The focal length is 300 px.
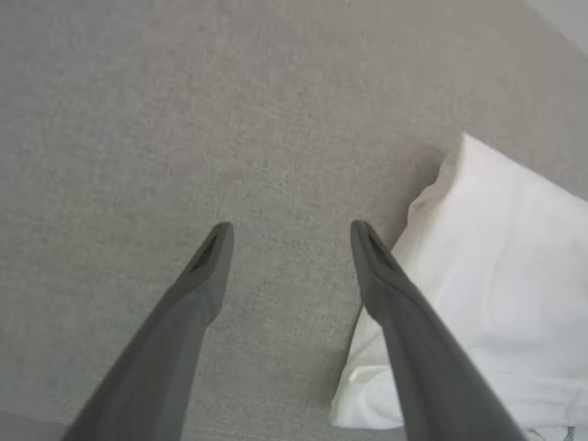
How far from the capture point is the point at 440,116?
23.5cm

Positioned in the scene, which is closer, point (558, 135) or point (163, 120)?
point (163, 120)

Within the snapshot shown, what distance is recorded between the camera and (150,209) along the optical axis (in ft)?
0.51

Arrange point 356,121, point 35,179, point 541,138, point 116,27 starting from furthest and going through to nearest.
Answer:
point 541,138
point 356,121
point 116,27
point 35,179

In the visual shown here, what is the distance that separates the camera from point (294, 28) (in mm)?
201

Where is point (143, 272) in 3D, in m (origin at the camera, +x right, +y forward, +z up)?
(-0.075, 0.146, -0.026)

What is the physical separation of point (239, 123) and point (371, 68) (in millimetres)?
112

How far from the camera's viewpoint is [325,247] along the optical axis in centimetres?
18.3

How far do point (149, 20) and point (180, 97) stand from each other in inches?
2.03

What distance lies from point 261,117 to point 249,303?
0.361ft

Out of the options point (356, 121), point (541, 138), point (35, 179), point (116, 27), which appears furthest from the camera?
point (541, 138)

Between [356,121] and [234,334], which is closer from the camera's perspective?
[234,334]

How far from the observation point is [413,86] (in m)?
0.23

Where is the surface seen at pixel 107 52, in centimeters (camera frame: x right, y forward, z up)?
(-10.4, 15.7, 9.4)

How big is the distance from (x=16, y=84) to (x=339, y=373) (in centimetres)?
23.9

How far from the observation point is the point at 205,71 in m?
0.17

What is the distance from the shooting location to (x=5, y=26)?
0.14 metres

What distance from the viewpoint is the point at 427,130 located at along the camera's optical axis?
0.749 ft

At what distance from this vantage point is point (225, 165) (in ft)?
0.56

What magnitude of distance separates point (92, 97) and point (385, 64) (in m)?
0.20

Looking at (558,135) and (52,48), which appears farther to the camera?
(558,135)

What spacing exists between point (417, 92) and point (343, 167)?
0.10 metres

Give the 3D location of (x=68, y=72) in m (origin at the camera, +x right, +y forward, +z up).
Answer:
(-0.121, 0.150, 0.079)
